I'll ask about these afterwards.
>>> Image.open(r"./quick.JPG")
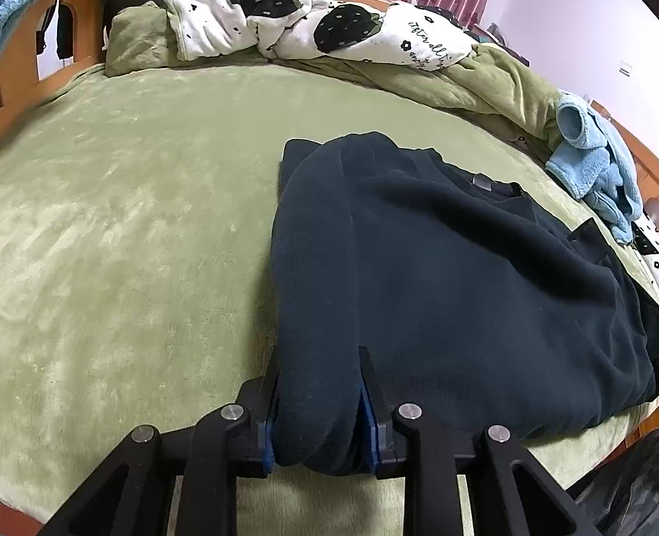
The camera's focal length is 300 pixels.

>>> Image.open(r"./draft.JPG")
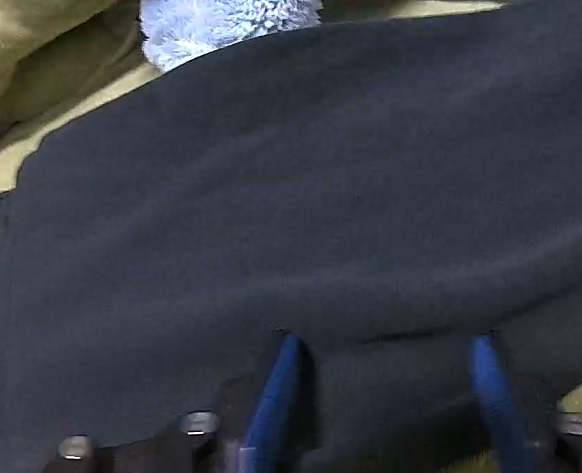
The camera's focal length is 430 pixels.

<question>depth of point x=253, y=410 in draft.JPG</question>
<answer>~84 mm</answer>
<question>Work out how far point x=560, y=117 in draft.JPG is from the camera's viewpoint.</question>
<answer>~127 mm</answer>
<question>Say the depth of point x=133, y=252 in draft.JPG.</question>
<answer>~150 mm</answer>
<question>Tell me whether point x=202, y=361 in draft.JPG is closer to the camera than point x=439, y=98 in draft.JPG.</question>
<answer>yes</answer>
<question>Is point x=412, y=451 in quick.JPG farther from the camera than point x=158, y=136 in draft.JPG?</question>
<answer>no</answer>
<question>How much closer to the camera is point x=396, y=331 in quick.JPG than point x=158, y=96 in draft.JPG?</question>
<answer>25 mm</answer>
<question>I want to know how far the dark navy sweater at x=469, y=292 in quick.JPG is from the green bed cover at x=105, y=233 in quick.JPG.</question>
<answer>~260 mm</answer>
